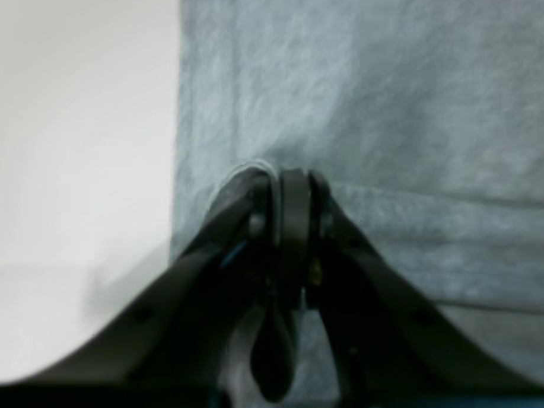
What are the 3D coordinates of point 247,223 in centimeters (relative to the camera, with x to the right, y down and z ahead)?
(-0.7, 0.6, 9.8)

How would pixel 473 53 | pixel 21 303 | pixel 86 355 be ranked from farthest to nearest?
pixel 473 53 > pixel 21 303 > pixel 86 355

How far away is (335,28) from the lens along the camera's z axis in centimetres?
15.9

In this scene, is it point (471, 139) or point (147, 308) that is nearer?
point (147, 308)

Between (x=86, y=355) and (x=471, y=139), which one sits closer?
(x=86, y=355)

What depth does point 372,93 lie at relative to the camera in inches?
6.31

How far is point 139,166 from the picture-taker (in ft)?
0.452

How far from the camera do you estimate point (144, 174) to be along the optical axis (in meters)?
0.138

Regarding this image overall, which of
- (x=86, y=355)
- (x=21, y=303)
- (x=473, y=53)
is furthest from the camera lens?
(x=473, y=53)

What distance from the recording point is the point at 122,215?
0.442ft

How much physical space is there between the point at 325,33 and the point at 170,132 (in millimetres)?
88

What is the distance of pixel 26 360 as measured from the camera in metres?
0.124

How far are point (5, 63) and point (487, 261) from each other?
0.750 feet

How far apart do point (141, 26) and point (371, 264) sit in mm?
139

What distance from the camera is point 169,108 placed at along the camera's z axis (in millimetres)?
143

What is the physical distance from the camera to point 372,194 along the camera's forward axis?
0.144 m

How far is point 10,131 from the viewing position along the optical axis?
130mm

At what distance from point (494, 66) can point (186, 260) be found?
19.8 cm

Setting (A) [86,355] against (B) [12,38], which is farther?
(B) [12,38]

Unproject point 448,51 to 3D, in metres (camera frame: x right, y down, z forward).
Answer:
(0.096, -0.083, 0.171)

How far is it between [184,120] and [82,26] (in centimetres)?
5.6

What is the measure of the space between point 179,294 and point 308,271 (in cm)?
4.2

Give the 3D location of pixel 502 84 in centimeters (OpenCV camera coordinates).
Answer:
(13.1, -6.8, 17.6)
